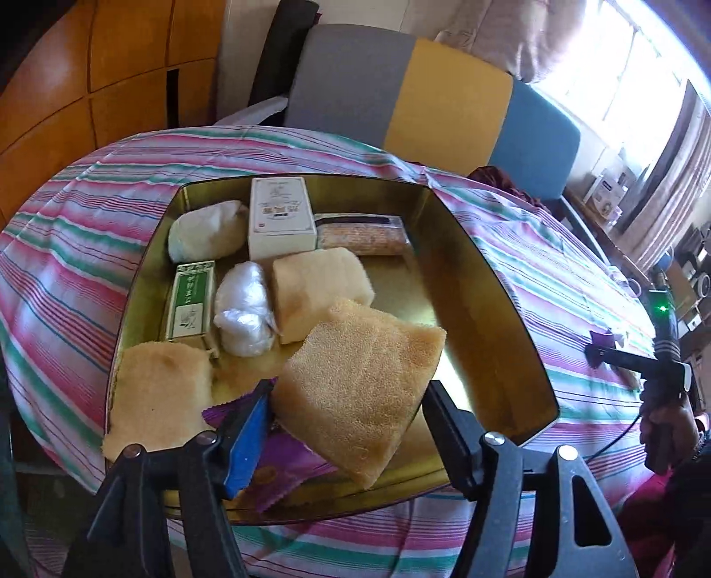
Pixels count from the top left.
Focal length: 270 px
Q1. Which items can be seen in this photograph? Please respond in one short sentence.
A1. A gold-coloured tray holds spongy tan squares, small boxes, and wrapped packages on a striped tablecloth, with black gripper jaws in front and a multicoloured chair behind.

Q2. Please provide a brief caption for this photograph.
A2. Robotic gripper holding a tan spongy square

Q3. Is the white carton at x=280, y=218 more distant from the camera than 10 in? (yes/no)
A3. No

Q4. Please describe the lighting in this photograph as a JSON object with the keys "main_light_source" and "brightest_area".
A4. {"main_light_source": "daylight from a window", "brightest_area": "upper right"}

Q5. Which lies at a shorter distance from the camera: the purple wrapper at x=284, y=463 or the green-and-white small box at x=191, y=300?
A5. The purple wrapper is closer to the camera.

